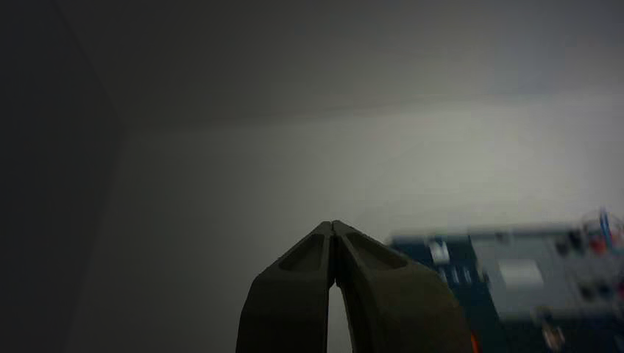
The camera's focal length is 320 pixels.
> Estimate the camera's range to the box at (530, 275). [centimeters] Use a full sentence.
In this image, the depth of the box at (530, 275) is roughly 37.1 centimetres.
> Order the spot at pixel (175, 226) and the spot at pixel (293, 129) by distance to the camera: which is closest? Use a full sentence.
Weighing the spot at pixel (175, 226) against the spot at pixel (293, 129) for camera distance, the nearer is the spot at pixel (175, 226).
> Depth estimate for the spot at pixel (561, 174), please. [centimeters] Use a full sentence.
Relative to the camera, the spot at pixel (561, 174) sits at a depth of 49.5 centimetres.
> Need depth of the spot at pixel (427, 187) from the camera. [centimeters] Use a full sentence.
From the viewpoint of this photo, the spot at pixel (427, 187) is 47.6 centimetres away.
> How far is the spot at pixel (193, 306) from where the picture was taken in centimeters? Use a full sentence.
Looking through the camera, the spot at pixel (193, 306) is about 42.3 centimetres away.
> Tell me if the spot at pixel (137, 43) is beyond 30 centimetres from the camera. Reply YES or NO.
YES
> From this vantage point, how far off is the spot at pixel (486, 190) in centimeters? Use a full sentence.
From where the picture was taken, the spot at pixel (486, 190) is about 47.2 centimetres away.
